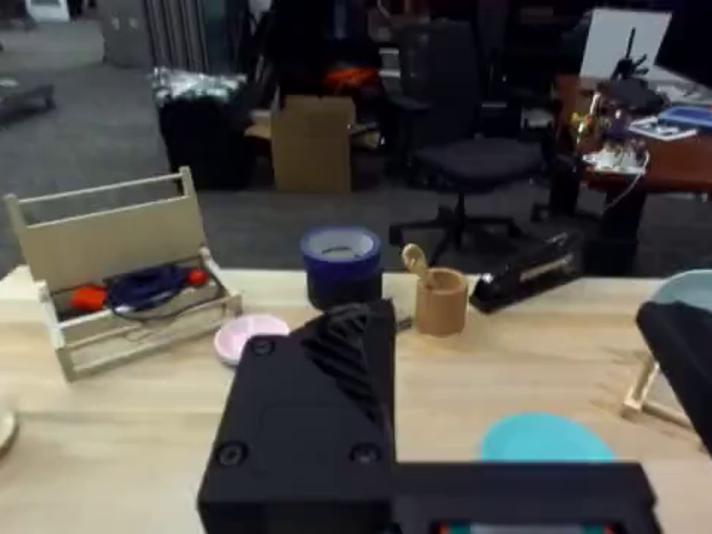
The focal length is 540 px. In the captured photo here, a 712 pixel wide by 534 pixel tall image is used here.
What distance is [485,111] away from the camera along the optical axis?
126.31 inches

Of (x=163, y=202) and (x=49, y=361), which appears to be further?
(x=163, y=202)

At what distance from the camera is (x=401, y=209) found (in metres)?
3.07

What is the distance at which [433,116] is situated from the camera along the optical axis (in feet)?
7.88

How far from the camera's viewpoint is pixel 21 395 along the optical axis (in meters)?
0.54

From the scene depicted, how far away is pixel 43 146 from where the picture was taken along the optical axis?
13.551 feet

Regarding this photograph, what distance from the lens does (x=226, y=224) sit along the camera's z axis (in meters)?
2.91

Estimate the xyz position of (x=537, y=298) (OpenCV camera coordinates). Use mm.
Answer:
(233, 41, 675)

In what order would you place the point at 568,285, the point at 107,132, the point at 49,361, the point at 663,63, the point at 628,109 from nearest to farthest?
the point at 49,361 < the point at 568,285 < the point at 628,109 < the point at 663,63 < the point at 107,132

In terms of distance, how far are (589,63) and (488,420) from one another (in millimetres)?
2678

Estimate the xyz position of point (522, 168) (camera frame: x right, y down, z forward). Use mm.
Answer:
(721, -426, 2289)

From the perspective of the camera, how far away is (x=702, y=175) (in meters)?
1.38

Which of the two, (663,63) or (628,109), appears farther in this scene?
(663,63)

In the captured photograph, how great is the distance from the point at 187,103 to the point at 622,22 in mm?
2263

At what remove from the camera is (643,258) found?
2.58m

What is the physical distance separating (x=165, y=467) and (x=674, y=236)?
3008 millimetres

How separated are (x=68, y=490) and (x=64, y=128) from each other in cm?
477.3

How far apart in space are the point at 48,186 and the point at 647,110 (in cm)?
328.2

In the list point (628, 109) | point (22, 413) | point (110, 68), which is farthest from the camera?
point (110, 68)

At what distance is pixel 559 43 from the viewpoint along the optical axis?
3.47m

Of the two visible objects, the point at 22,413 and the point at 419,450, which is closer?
the point at 419,450

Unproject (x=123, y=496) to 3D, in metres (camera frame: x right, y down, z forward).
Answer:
(-0.182, 0.180, 0.437)

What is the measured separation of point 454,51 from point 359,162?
1469mm
